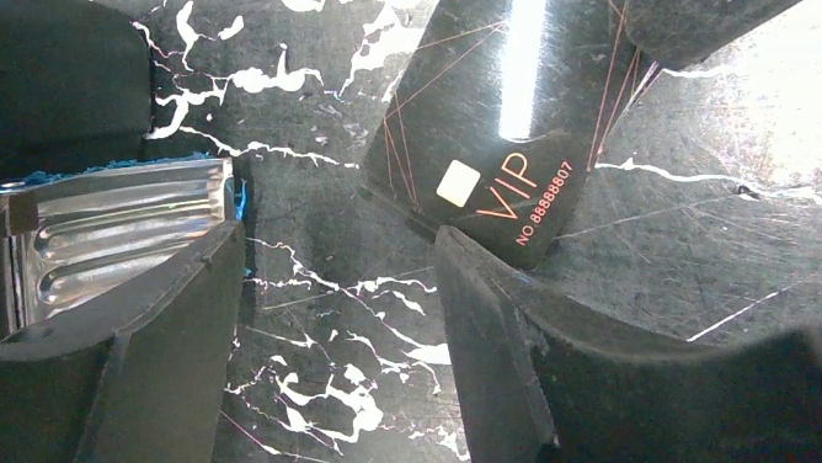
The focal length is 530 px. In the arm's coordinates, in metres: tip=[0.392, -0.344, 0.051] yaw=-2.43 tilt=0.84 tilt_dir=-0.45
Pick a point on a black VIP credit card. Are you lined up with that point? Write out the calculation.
Black VIP credit card: pixel (526, 74)
Spot straight below the gripper: (373, 216)
Gap right in the image ≈ 0.048 m
Gap up in the image ≈ 0.045 m
Image right, in the arm's axes = (cos(yaw), sin(yaw)) = (cos(-2.43), sin(-2.43)) = (-0.757, -0.653)
Image up, in the arm's axes = (-sin(yaw), cos(yaw)) = (0.653, -0.757)
Move = gap right × image right + gap up × image up = 0.048 × (-0.757, -0.653) + 0.045 × (0.653, -0.757) = (-0.007, -0.065) m
Target = tip + move = (0.392, -0.344) + (-0.007, -0.065) = (0.385, -0.409) m
Length of the move = √((-0.007)² + (-0.065)²) = 0.065 m
Lined up (within 0.02 m)? 0.065 ≥ 0.02, so no
